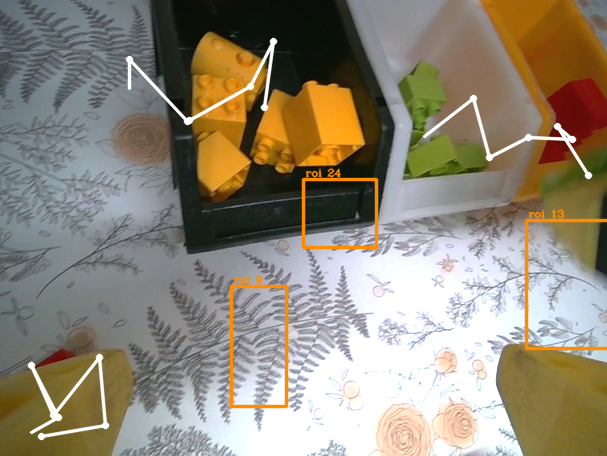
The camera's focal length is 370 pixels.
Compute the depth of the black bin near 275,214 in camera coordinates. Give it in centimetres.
21.2 centimeters

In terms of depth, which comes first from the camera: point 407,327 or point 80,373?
point 80,373

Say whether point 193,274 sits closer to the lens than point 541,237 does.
yes

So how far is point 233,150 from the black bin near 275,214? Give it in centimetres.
4.8 centimeters

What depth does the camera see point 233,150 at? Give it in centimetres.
22.3 centimeters

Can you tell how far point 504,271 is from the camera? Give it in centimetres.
29.5 centimeters

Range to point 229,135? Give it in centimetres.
23.2 centimeters

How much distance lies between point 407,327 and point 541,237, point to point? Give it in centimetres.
16.4 centimeters

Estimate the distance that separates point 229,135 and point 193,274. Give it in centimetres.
8.9 centimeters

